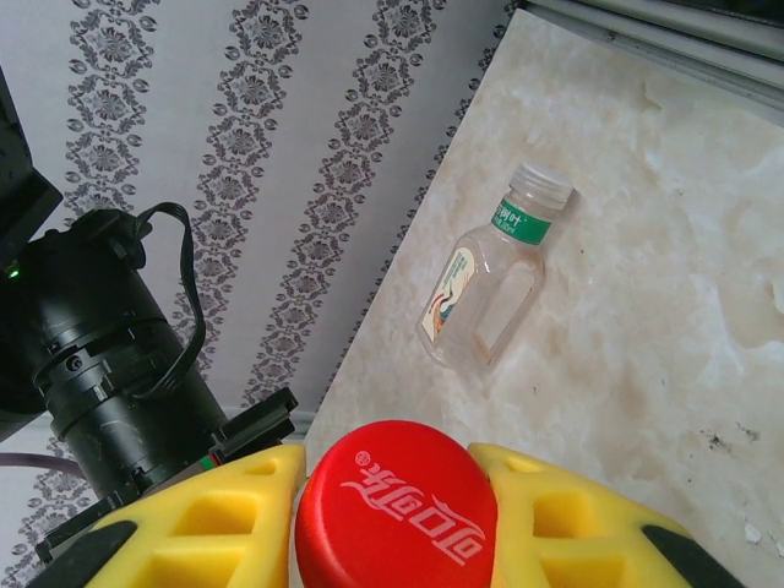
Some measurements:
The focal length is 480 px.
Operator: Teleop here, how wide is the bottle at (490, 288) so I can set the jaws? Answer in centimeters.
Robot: 7.3 cm
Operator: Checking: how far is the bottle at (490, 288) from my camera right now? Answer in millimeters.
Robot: 357 mm
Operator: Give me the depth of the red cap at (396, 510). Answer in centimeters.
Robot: 7.1 cm
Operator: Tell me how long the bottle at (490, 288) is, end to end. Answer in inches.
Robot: 6.8 in
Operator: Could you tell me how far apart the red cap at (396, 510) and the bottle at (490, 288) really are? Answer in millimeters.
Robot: 299 mm
